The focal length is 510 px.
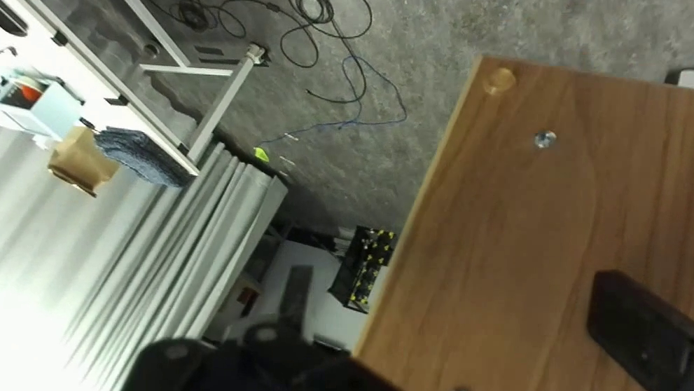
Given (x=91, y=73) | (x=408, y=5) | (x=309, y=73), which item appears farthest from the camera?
(x=309, y=73)

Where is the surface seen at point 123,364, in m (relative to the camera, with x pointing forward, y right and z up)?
(3.679, -1.618, -1.223)

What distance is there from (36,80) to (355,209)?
2470mm

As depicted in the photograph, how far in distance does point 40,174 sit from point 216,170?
4.414ft

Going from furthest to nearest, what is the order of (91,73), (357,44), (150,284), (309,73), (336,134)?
1. (150,284)
2. (336,134)
3. (309,73)
4. (357,44)
5. (91,73)

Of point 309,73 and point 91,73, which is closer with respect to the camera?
point 91,73

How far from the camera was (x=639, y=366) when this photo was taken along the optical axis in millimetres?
130

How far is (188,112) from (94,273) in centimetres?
131.7

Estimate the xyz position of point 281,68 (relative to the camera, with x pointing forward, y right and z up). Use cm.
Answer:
(286.2, -36.2, 69.8)

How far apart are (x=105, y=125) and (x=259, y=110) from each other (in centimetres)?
126.2

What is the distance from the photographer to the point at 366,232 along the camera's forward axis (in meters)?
4.63

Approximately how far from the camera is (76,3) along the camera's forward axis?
2964 mm

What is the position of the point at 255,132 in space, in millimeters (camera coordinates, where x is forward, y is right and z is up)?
(3681, -647, 449)

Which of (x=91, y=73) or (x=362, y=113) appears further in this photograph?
(x=362, y=113)

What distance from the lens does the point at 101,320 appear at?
355.2cm

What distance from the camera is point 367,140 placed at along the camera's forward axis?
3174mm

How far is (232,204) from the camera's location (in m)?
4.29

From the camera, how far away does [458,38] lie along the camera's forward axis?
2.22m

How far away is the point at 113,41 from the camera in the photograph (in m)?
3.18

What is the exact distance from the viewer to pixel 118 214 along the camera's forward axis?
3.54 metres

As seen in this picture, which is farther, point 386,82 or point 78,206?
point 78,206

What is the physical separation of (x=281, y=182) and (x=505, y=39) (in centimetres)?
259.3

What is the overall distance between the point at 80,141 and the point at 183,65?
80.2 cm
